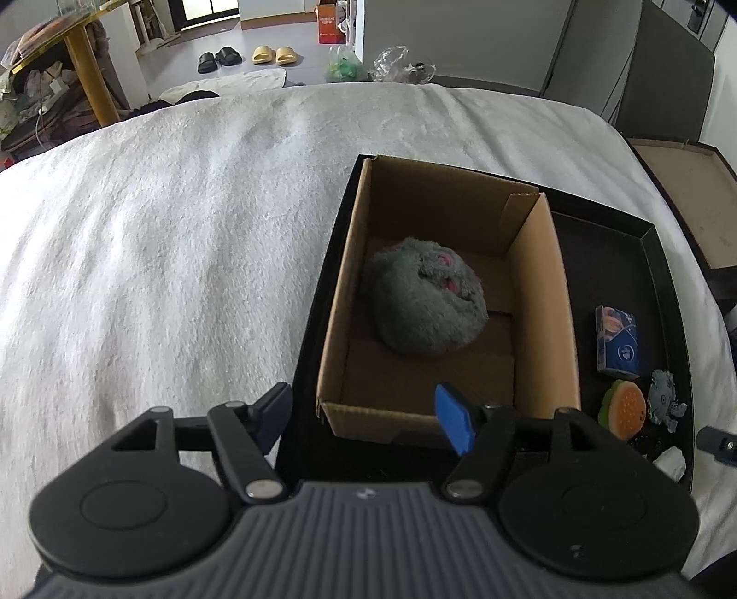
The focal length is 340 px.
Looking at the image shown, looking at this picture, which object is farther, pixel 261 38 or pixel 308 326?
pixel 261 38

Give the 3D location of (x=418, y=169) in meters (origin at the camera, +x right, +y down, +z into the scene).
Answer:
(0.039, -0.101, 0.235)

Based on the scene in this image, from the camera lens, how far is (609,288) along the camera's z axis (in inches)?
12.03

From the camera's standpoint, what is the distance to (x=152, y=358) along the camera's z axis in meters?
0.26

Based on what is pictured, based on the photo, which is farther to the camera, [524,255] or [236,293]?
[236,293]

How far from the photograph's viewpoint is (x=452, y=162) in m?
0.39

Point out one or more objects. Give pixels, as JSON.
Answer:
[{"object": "black tray", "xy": [659, 258]}]

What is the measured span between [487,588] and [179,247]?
14.59 inches

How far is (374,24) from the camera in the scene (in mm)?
977

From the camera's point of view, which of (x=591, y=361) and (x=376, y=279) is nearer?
(x=376, y=279)

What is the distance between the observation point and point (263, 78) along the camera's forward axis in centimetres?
125.4

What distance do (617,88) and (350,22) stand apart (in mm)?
1163

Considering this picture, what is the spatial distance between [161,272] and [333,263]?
18.1cm

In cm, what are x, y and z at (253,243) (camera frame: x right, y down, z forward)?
(-11.0, -6.3, 32.1)

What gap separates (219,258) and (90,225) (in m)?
0.24

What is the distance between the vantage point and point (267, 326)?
27.6 centimetres

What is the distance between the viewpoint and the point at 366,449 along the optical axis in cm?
22.7

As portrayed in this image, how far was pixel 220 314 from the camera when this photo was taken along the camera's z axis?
0.920 feet
